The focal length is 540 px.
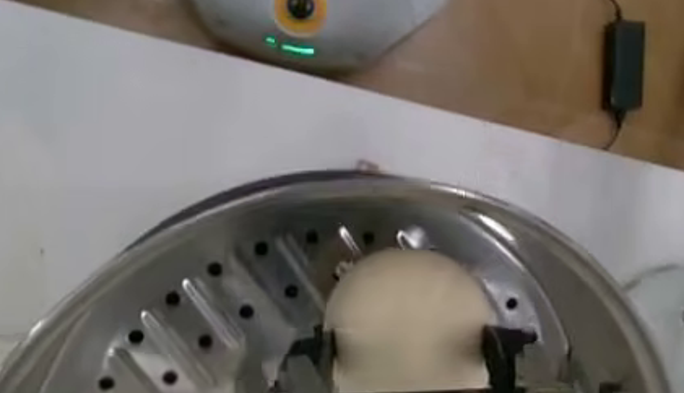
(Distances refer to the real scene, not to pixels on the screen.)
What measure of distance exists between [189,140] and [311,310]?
0.19 m

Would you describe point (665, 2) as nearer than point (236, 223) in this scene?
No

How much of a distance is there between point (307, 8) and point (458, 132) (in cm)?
55.6

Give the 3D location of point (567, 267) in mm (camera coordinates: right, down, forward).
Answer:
(94, 29, 214)

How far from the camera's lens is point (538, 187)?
44.8 cm

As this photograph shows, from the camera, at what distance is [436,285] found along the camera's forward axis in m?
0.23

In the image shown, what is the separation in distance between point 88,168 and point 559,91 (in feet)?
3.79

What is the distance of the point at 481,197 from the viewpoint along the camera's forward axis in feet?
0.70

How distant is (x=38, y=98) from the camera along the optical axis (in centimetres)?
37.1

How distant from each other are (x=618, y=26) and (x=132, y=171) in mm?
1251

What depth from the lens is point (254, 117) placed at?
1.311 ft

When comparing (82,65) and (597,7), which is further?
(597,7)

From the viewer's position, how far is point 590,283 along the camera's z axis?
0.695 feet

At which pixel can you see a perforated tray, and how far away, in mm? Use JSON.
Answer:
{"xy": [168, 384], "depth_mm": 254}

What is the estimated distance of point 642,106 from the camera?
132.7 centimetres

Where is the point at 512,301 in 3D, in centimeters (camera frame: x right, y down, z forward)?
(9.3, 5.7, 28.2)

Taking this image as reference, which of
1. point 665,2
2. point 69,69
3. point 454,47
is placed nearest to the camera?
point 69,69

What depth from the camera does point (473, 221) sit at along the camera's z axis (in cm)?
27.0
